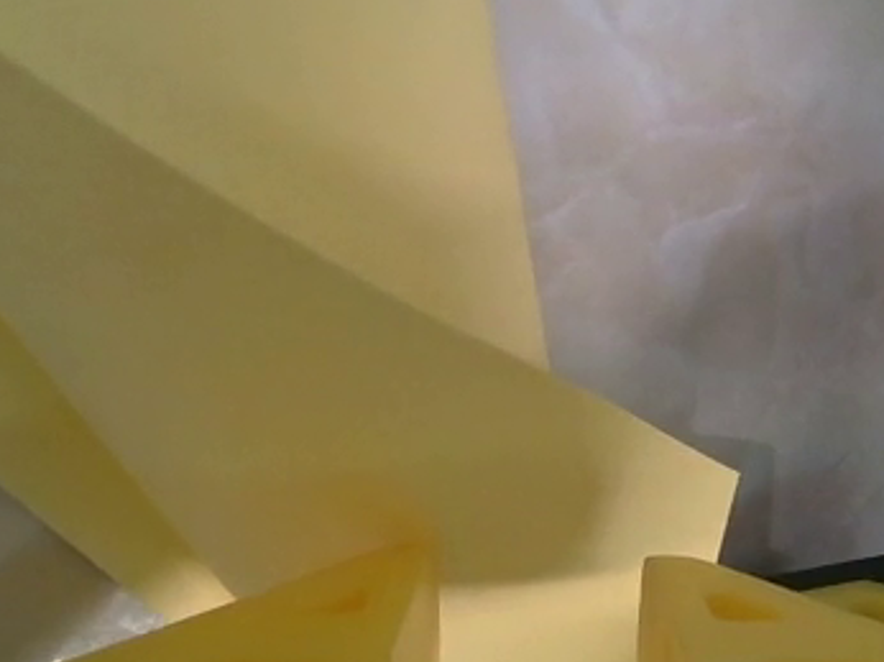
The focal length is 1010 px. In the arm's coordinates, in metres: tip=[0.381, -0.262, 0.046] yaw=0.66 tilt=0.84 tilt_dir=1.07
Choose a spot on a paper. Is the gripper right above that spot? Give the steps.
Paper: pixel (300, 417)
Going straight down, the gripper lands at: (386, 520)
Gap right in the picture ~ -0.010 m
Gap up in the picture ~ 0.014 m
Picture right, in the arm's axes = (cos(yaw), sin(yaw)) = (cos(0.66), sin(0.66)) = (0.790, 0.613)
Picture up, in the arm's axes = (-sin(yaw), cos(yaw)) = (-0.613, 0.790)
Move = gap right * picture right + gap up * picture up = -0.010 * (0.790, 0.613) + 0.014 * (-0.613, 0.790) = (-0.016, 0.005) m
New position = tip + move = (0.381, -0.262) + (-0.016, 0.005) = (0.365, -0.257) m
Distance to move = sqrt((-0.016)**2 + 0.005**2) = 0.017 m
Lined up (within 0.02 m)? 0.017 < 0.02, so yes
